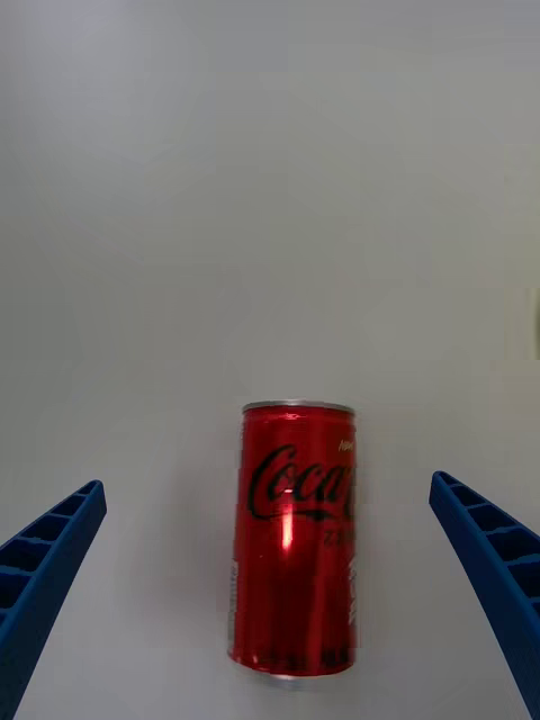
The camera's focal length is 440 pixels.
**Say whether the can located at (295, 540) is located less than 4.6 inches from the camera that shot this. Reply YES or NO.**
NO

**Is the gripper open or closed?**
It's open.

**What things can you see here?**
A red Coca-Cola can, two blue gripper fingers, a pale surface and a bit of something dark at the right edge.

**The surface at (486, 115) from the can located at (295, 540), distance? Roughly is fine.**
Around 12 inches

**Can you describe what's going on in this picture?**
A red Coca-Cola can with black lettering is on a plain, pale surface, between two blue gripper fingers that aren't touching it. The rest of the surface is mostly empty, apart from a small dark shape cut off at the right edge.

